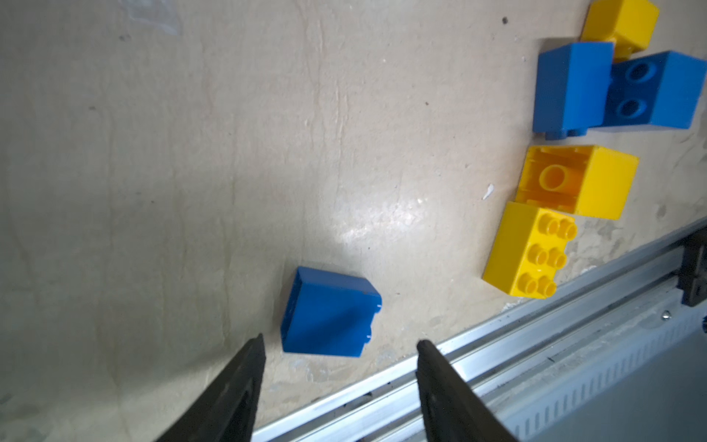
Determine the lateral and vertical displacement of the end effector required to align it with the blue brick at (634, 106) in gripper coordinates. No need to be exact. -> 155 millimeters to the right, 76 millimeters up
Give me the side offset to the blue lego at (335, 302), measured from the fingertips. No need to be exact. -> 2 millimeters to the left
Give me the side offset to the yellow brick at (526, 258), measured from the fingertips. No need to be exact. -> 104 millimeters to the right
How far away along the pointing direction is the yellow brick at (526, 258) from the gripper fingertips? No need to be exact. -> 49 millimeters
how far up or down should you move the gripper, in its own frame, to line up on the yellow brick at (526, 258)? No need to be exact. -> 6 millimeters up
